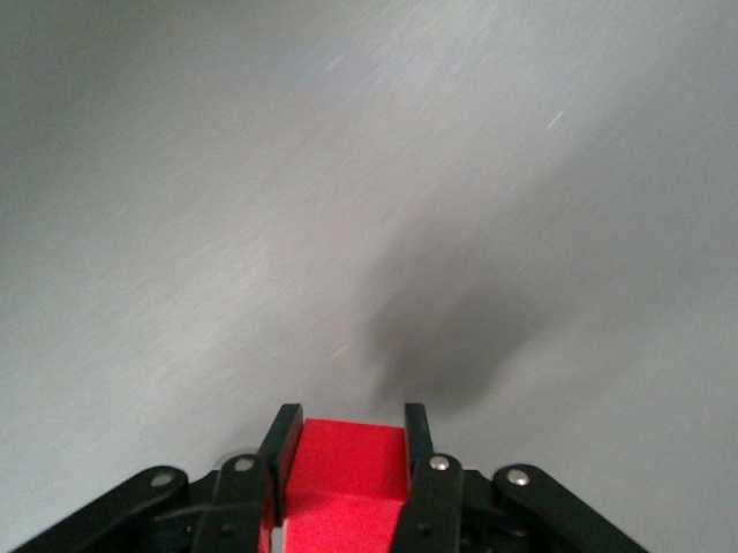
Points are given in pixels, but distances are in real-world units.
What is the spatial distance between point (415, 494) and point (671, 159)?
0.160m

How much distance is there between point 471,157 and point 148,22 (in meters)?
0.133

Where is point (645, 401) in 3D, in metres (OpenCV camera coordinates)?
(0.118, 0.053, 0.191)

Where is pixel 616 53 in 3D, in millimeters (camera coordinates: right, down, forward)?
(91, -84, 165)

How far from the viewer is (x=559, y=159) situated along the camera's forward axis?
173 millimetres

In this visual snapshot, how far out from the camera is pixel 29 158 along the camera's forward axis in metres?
0.178

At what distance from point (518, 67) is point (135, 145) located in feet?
0.498

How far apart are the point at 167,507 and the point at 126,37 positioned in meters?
0.166

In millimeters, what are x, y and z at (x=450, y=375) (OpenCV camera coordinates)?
(33, 41, 191)

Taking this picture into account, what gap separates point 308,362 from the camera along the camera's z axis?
192 millimetres

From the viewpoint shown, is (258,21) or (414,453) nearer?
(414,453)

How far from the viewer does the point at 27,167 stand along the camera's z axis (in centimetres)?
17.9

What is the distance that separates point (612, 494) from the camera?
20.0 centimetres

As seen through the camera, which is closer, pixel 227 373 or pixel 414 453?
pixel 414 453

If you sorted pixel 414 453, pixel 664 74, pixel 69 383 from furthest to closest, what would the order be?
pixel 69 383
pixel 664 74
pixel 414 453

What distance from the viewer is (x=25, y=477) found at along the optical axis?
20.7cm

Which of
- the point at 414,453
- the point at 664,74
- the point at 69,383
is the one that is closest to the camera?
the point at 414,453

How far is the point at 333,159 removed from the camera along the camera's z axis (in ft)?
0.575

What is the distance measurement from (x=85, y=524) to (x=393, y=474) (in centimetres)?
7.5

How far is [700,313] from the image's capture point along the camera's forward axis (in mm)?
183

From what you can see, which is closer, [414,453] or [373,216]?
[414,453]

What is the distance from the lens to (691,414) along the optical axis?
0.629 ft

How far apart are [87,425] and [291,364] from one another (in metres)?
0.099
